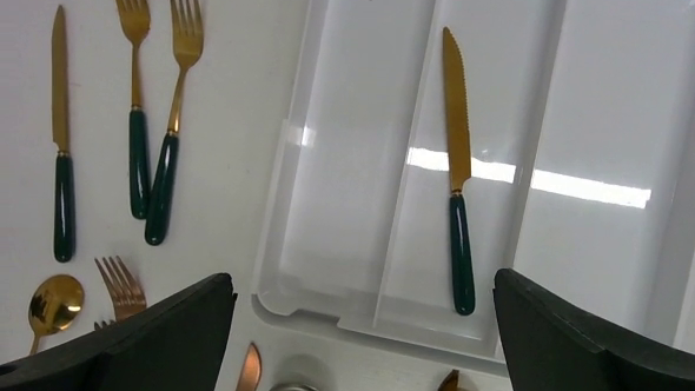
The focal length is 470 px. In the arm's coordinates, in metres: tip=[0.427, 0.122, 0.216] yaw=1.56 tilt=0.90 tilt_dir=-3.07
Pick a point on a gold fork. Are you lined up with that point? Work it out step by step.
Gold fork: pixel (186, 17)
Spot straight below the gripper: (400, 253)
Gap right in the image ≈ -0.154 m
Gap up in the image ≈ 0.176 m
Image right, in the arm's axes = (cos(yaw), sin(yaw)) = (cos(1.56), sin(1.56)) = (0.011, 1.000)
Image up, in the arm's axes = (-sin(yaw), cos(yaw)) = (-1.000, 0.011)
Move = gap right × image right + gap up × image up = -0.154 × (0.011, 1.000) + 0.176 × (-1.000, 0.011) = (-0.178, -0.152) m
Target = tip + move = (0.427, 0.122) + (-0.178, -0.152) = (0.249, -0.030) m
Length of the move = √((-0.178)² + (-0.152)²) = 0.234 m
Lined up (within 0.02 m)? 0.234 ≥ 0.02, so no
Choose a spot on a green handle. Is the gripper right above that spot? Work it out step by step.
Green handle: pixel (464, 299)
Spot straight below the gripper: (400, 253)
Gap right in the image ≈ 0.044 m
Gap up in the image ≈ -0.031 m
Image right, in the arm's axes = (cos(yaw), sin(yaw)) = (cos(1.56), sin(1.56)) = (0.011, 1.000)
Image up, in the arm's axes = (-sin(yaw), cos(yaw)) = (-1.000, 0.011)
Move = gap right × image right + gap up × image up = 0.044 × (0.011, 1.000) + (-0.031) × (-1.000, 0.011) = (0.031, 0.044) m
Target = tip + move = (0.427, 0.122) + (0.031, 0.044) = (0.458, 0.166) m
Length of the move = √(0.031² + 0.044²) = 0.054 m
Lined up (within 0.02 m)? 0.054 ≥ 0.02, so no
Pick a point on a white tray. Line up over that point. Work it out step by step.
White tray: pixel (597, 50)
Spot straight below the gripper: (400, 253)
Gap right in the image ≈ 0.137 m
Gap up in the image ≈ 0.137 m
Image right, in the arm's axes = (cos(yaw), sin(yaw)) = (cos(1.56), sin(1.56)) = (0.011, 1.000)
Image up, in the arm's axes = (-sin(yaw), cos(yaw)) = (-1.000, 0.011)
Move = gap right × image right + gap up × image up = 0.137 × (0.011, 1.000) + 0.137 × (-1.000, 0.011) = (-0.135, 0.139) m
Target = tip + move = (0.427, 0.122) + (-0.135, 0.139) = (0.292, 0.261) m
Length of the move = √((-0.135)² + 0.139²) = 0.194 m
Lined up to begin with (within 0.02 m)? 0.194 ≥ 0.02, so no
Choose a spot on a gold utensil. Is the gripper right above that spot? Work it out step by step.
Gold utensil: pixel (55, 303)
Spot straight below the gripper: (400, 253)
Gap right in the image ≈ -0.269 m
Gap up in the image ≈ -0.036 m
Image right, in the arm's axes = (cos(yaw), sin(yaw)) = (cos(1.56), sin(1.56)) = (0.011, 1.000)
Image up, in the arm's axes = (-sin(yaw), cos(yaw)) = (-1.000, 0.011)
Move = gap right × image right + gap up × image up = -0.269 × (0.011, 1.000) + (-0.036) × (-1.000, 0.011) = (0.033, -0.269) m
Target = tip + move = (0.427, 0.122) + (0.033, -0.269) = (0.460, -0.147) m
Length of the move = √(0.033² + (-0.269)²) = 0.271 m
Lined up (within 0.02 m)? 0.271 ≥ 0.02, so no
